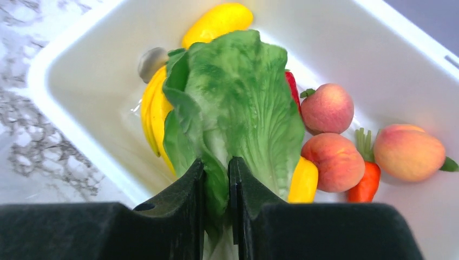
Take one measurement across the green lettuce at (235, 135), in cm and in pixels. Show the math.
Physical span: about 9.5 cm
Edges: (166, 151), (301, 120)
Span in the image = sqrt((301 - 166)^2 + (151 - 120)^2) = 139 px
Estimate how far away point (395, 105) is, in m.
0.320
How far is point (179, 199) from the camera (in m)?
0.081
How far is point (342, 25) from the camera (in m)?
0.287
